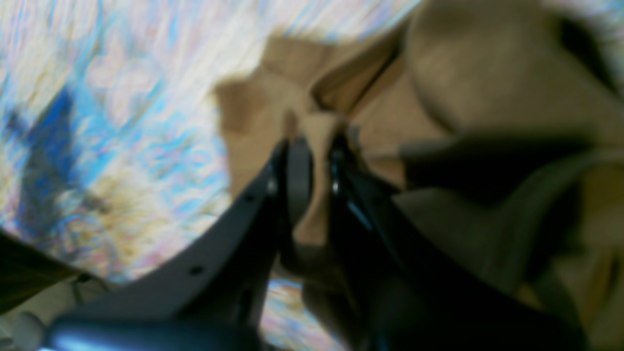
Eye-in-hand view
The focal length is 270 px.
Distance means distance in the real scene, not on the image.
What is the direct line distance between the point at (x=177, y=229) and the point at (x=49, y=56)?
around 0.217 m

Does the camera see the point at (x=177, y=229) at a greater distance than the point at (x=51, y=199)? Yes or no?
no

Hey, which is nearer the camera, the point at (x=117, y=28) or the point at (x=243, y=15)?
the point at (x=243, y=15)

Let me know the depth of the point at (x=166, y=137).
around 0.240 m

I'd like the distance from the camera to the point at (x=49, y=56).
around 0.263 m

